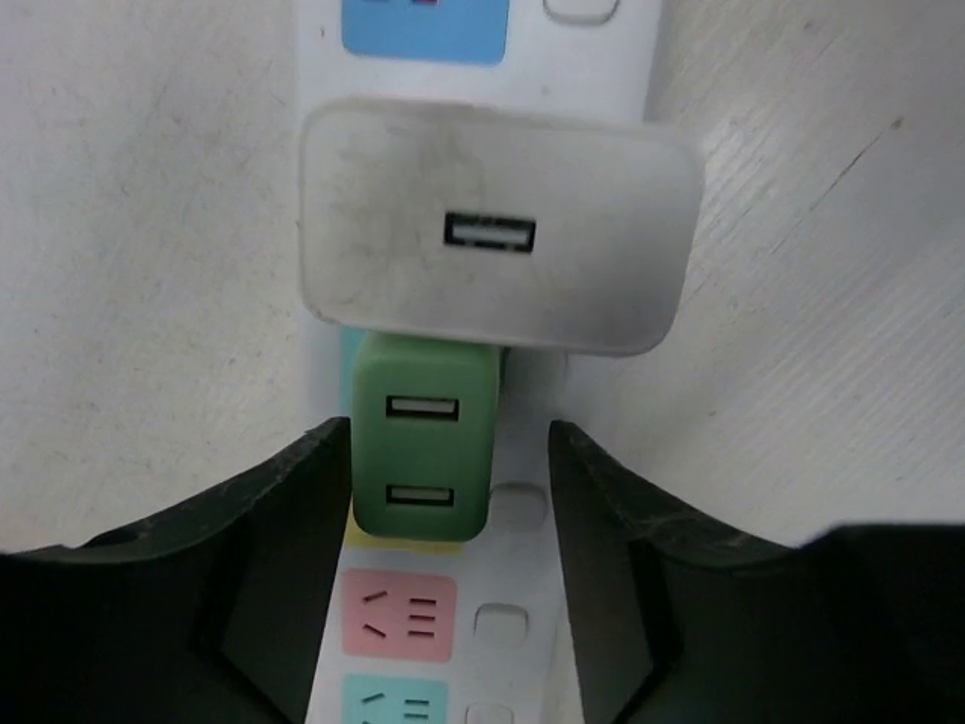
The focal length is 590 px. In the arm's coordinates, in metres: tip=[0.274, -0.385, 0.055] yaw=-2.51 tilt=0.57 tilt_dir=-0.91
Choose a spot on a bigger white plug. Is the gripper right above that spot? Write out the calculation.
Bigger white plug: pixel (498, 227)
Where the gripper would land: (449, 434)
Offset right in the image ≈ 0.011 m
Offset up in the image ≈ 0.055 m
Image right, in the arm's axes = (cos(yaw), sin(yaw)) = (cos(-2.51), sin(-2.51)) = (-0.807, -0.590)
Image up, in the arm's axes = (-sin(yaw), cos(yaw)) = (0.590, -0.807)
Move = offset right × image right + offset up × image up = 0.011 × (-0.807, -0.590) + 0.055 × (0.590, -0.807) = (0.024, -0.051) m
Target = tip + move = (0.274, -0.385) + (0.024, -0.051) = (0.298, -0.436) m
Length of the move = √(0.024² + (-0.051)²) = 0.056 m
Lined up (within 0.02 m)? 0.056 ≥ 0.02, so no
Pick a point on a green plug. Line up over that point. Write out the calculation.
Green plug: pixel (425, 438)
Where the gripper would land: (449, 434)
Offset right in the image ≈ -0.001 m
Offset up in the image ≈ 0.018 m
Image right, in the arm's axes = (cos(yaw), sin(yaw)) = (cos(-2.51), sin(-2.51)) = (-0.807, -0.590)
Image up, in the arm's axes = (-sin(yaw), cos(yaw)) = (0.590, -0.807)
Move = offset right × image right + offset up × image up = -0.001 × (-0.807, -0.590) + 0.018 × (0.590, -0.807) = (0.011, -0.014) m
Target = tip + move = (0.274, -0.385) + (0.011, -0.014) = (0.285, -0.399) m
Length of the move = √(0.011² + (-0.014)²) = 0.018 m
Lined up before the move (within 0.02 m)? 0.018 < 0.02, so yes
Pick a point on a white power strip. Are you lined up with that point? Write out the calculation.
White power strip: pixel (528, 619)
Where the gripper would land: (449, 434)
Offset right in the image ≈ 0.022 m
Offset up in the image ≈ -0.065 m
Image right, in the arm's axes = (cos(yaw), sin(yaw)) = (cos(-2.51), sin(-2.51)) = (-0.807, -0.590)
Image up, in the arm's axes = (-sin(yaw), cos(yaw)) = (0.590, -0.807)
Move = offset right × image right + offset up × image up = 0.022 × (-0.807, -0.590) + (-0.065) × (0.590, -0.807) = (-0.056, 0.039) m
Target = tip + move = (0.274, -0.385) + (-0.056, 0.039) = (0.218, -0.346) m
Length of the move = √((-0.056)² + 0.039²) = 0.068 m
Lined up (within 0.02 m)? 0.068 ≥ 0.02, so no
